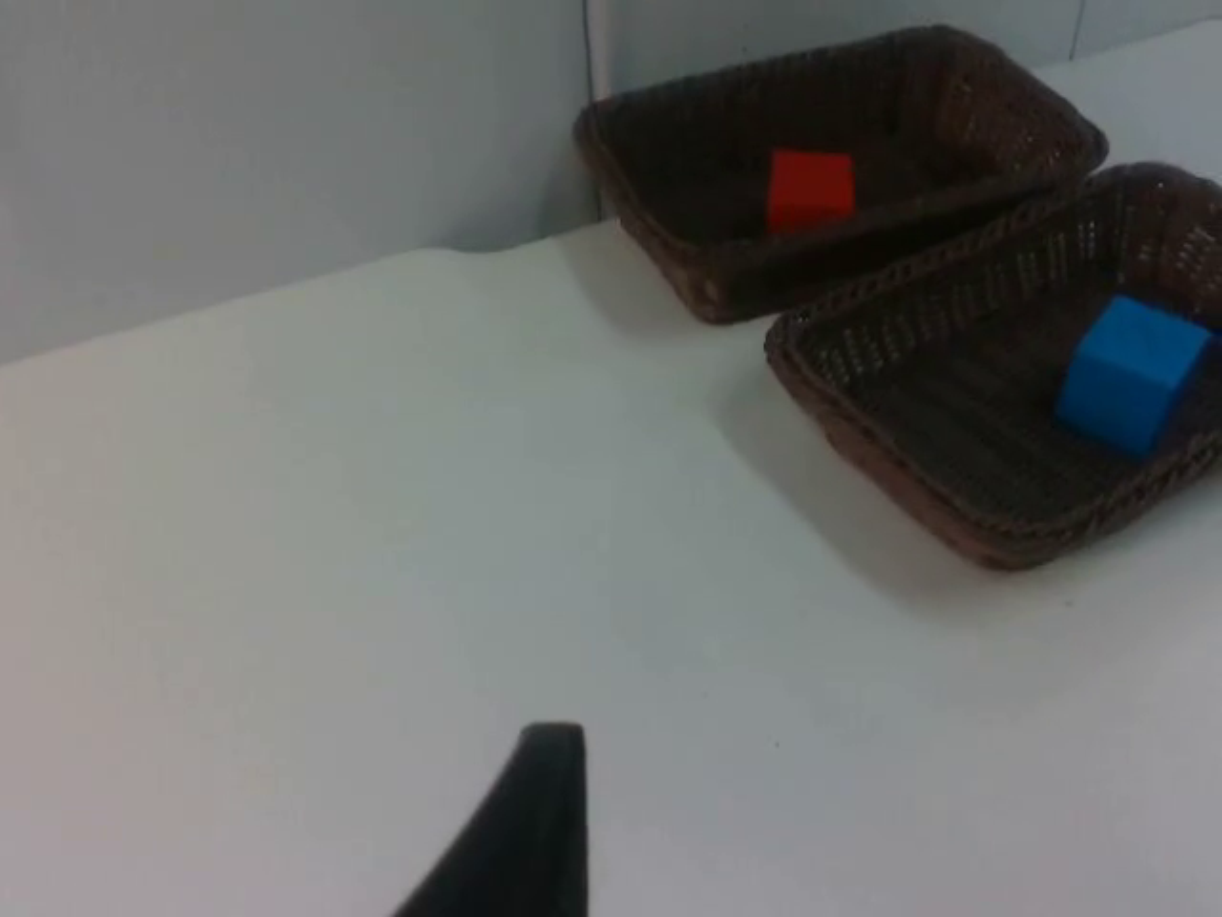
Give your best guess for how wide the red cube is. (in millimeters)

Maybe 49 millimeters.

